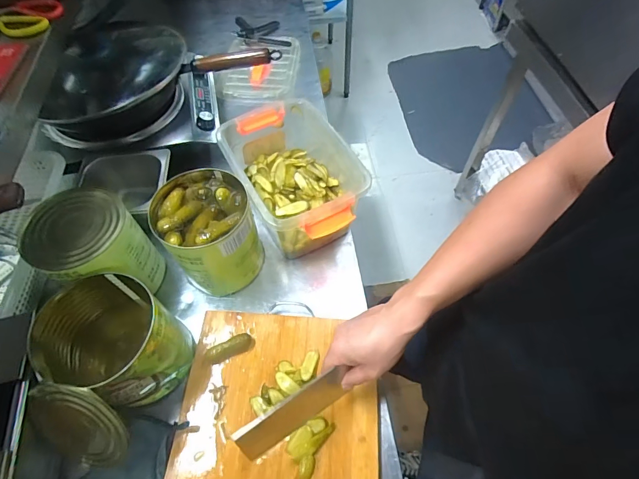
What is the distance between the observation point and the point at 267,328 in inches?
24.48

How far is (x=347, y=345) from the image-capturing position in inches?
18.41

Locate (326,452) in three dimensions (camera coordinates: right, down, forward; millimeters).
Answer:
(11, 309, 537)

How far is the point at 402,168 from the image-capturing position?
5.893ft

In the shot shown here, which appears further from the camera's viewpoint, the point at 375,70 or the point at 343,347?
the point at 375,70

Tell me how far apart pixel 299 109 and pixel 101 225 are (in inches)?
16.29

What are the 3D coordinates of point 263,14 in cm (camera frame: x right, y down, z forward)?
(-17.3, -69.2, 114.0)

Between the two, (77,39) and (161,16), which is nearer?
(77,39)

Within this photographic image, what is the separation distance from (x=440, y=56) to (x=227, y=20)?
1.572m

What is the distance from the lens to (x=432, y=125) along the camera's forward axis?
1.942m

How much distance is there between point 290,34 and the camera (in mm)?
1089

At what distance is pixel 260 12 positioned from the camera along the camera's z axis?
1.145m

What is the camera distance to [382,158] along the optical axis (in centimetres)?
182.7

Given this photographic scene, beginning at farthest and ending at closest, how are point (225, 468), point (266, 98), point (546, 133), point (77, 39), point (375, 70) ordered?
point (375, 70), point (546, 133), point (266, 98), point (77, 39), point (225, 468)

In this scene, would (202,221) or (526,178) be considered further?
(202,221)

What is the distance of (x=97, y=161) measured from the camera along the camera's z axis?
0.713 metres

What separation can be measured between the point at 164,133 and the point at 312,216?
1.362 feet

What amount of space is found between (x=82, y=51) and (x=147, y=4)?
56.1 cm

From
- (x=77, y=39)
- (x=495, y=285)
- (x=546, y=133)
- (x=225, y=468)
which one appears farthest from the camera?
(x=546, y=133)

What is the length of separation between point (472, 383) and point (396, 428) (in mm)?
941

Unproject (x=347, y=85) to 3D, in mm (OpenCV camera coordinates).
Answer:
(157, -855, 2055)

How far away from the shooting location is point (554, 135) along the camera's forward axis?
51.48 inches

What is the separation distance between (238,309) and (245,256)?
10.7cm
